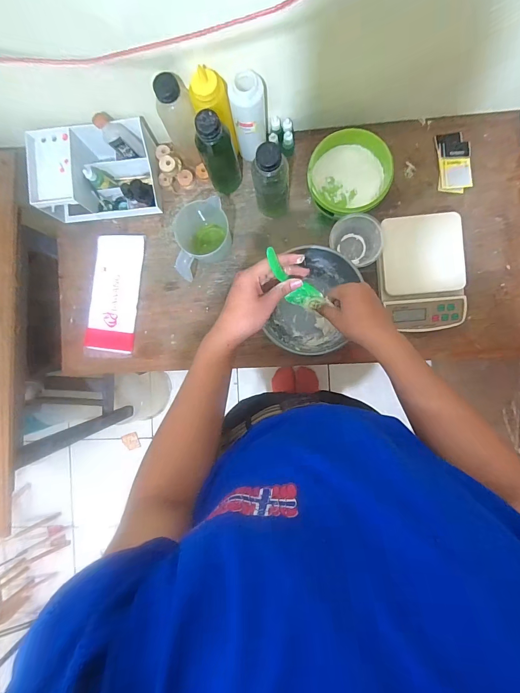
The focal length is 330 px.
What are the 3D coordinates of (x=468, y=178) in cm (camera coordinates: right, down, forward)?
(41.9, -33.8, 66.1)

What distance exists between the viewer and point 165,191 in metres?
0.70

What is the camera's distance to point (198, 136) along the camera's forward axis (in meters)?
0.54

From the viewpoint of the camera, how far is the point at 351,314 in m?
0.51

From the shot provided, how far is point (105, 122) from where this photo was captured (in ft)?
2.02

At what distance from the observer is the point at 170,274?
28.22 inches

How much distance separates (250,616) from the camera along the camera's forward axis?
18.7 cm

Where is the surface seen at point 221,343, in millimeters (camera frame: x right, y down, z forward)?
(-52, -4, 445)

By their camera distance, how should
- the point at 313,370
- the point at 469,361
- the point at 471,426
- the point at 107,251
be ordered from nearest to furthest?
the point at 471,426
the point at 107,251
the point at 469,361
the point at 313,370

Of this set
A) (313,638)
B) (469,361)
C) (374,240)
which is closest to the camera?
(313,638)

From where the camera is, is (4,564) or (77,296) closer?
(77,296)

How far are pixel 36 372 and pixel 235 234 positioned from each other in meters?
0.83

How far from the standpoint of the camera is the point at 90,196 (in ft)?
2.24

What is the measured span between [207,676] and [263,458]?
20.9 cm

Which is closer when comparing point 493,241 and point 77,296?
point 493,241

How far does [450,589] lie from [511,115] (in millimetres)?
861

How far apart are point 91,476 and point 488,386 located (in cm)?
164.5

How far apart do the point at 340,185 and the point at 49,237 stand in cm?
67.6

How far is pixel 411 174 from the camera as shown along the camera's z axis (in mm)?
672

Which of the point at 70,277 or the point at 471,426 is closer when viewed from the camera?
the point at 471,426

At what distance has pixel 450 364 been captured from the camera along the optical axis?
3.184 ft

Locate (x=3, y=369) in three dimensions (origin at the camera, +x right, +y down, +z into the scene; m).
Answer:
(-0.517, 0.047, 0.664)

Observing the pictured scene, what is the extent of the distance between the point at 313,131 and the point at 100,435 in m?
1.33
